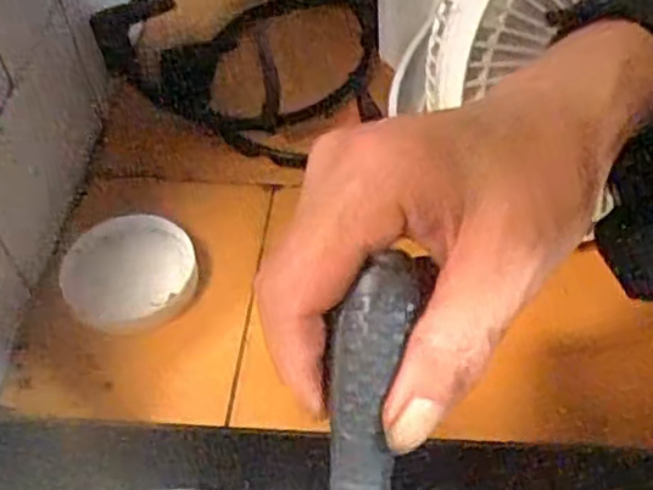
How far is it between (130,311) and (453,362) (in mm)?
314

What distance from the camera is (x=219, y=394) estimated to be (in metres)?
0.442

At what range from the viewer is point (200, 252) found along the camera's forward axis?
1.650 feet

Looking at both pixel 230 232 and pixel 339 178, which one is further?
pixel 230 232

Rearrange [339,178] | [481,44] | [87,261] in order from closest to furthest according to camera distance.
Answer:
[339,178] → [481,44] → [87,261]

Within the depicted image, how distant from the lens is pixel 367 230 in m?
0.195

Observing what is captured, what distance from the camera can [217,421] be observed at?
16.95 inches

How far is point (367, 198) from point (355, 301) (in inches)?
1.05

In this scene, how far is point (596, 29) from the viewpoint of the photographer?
0.861ft

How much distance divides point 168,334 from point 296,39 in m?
0.252

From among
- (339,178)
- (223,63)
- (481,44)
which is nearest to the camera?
(339,178)

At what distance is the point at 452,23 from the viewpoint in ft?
1.329

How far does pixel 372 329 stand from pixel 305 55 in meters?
0.426

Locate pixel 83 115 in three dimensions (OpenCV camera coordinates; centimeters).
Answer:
(-16.3, -8.7, 54.2)

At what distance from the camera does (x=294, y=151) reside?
1.804 ft

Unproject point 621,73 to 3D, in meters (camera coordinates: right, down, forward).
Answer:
(0.088, -0.051, 0.239)

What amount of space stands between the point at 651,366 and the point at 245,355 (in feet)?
0.723

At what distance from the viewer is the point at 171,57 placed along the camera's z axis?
549 millimetres

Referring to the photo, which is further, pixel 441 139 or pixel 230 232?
pixel 230 232

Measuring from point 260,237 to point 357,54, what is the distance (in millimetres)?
175

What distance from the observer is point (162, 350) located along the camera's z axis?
45.8 cm

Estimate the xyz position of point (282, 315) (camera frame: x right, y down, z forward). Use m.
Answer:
(-0.011, 0.018, 0.202)

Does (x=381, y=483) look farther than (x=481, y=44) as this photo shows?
No
